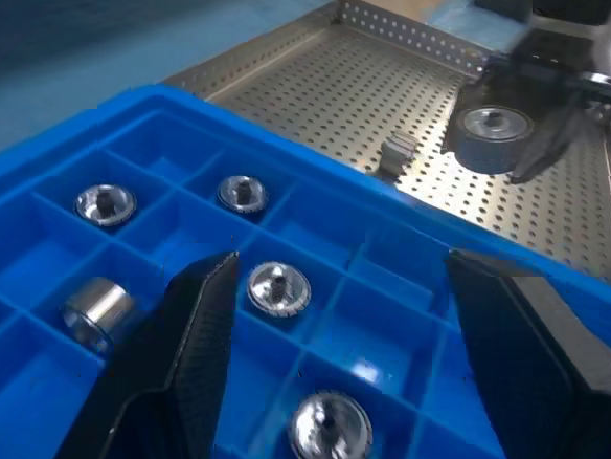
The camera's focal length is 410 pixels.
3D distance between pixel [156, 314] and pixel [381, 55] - 56.3cm.
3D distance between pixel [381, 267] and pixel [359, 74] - 32.0cm.
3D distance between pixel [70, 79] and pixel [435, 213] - 35.0cm.
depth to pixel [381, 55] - 55.8cm.
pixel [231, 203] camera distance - 25.4cm.
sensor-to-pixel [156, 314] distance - 7.2cm.
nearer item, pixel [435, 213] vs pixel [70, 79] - Pixel [435, 213].
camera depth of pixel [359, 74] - 50.1cm.
